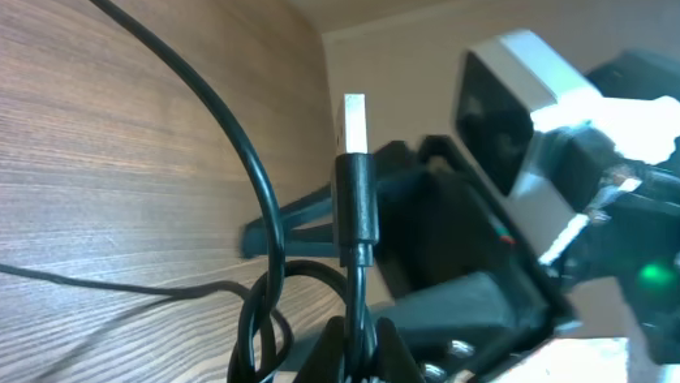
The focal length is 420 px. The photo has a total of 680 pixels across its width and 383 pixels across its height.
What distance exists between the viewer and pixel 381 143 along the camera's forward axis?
996 millimetres

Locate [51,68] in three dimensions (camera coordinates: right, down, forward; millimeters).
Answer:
(-253, -109, 382)

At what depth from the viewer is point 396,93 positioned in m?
0.986

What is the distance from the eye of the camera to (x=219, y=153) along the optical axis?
592 millimetres

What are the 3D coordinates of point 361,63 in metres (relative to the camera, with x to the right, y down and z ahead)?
(0.053, -0.310, 1.015)

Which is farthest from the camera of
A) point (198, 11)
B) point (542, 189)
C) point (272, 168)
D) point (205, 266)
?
point (272, 168)

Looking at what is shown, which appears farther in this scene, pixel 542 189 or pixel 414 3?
pixel 414 3

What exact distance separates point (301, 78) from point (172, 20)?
1.253 feet

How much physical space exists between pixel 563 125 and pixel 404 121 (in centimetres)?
87.9

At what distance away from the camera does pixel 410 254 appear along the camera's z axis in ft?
0.604

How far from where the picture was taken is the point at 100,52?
1.418 ft

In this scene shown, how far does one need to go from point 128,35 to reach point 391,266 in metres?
0.429

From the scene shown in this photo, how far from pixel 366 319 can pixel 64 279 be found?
37.1 cm

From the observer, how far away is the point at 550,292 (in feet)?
0.473

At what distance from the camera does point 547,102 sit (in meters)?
0.114

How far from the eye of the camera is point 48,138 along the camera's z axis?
37.0cm

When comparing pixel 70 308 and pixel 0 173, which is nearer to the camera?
pixel 0 173

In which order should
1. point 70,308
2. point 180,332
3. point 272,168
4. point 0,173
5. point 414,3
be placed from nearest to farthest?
point 0,173 → point 70,308 → point 180,332 → point 272,168 → point 414,3

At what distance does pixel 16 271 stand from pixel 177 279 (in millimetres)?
170

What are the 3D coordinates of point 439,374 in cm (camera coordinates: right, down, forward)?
(3.7, 6.8, 15.5)

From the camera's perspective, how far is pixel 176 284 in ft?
1.584

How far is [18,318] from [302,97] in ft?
2.148

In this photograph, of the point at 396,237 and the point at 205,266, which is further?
the point at 205,266
